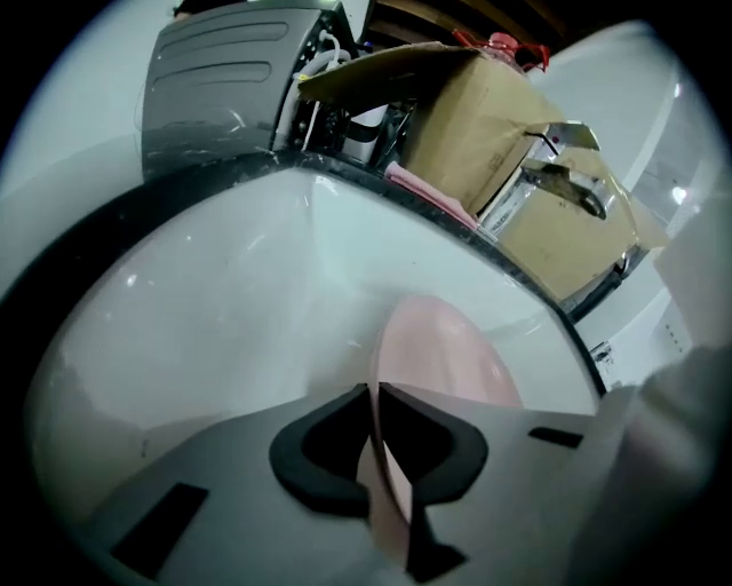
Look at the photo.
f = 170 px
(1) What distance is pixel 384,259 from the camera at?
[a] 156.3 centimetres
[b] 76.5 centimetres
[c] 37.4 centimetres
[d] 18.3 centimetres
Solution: d
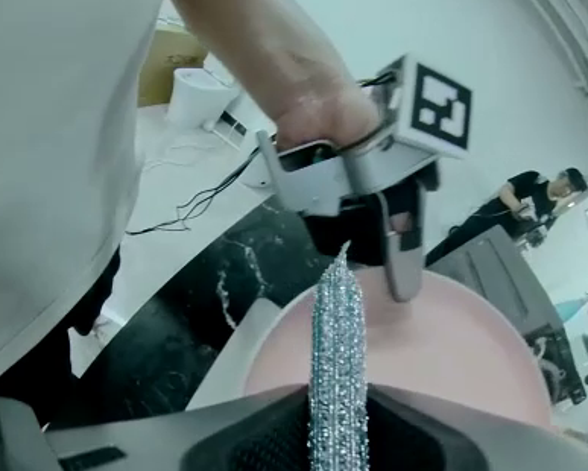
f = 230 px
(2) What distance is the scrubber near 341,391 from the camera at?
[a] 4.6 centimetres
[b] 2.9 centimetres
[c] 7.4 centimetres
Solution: c
